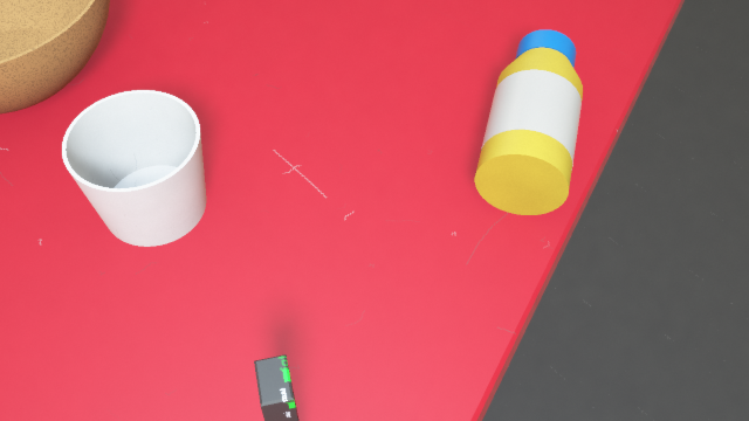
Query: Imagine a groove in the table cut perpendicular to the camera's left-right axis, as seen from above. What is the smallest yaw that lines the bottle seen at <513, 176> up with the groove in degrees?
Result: 15°.
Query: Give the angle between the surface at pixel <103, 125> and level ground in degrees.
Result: 84°.
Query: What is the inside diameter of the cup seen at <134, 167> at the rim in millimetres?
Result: 55 millimeters.
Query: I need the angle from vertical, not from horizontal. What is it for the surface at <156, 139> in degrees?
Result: 6°.
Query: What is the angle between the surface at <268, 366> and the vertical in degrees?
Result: 89°.
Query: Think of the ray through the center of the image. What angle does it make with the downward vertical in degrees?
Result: 37°.
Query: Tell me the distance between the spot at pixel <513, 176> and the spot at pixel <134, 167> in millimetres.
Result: 182 millimeters.
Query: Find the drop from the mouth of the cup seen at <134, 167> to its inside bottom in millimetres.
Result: 45 millimeters.
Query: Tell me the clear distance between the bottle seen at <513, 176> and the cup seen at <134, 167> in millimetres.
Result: 123 millimeters.
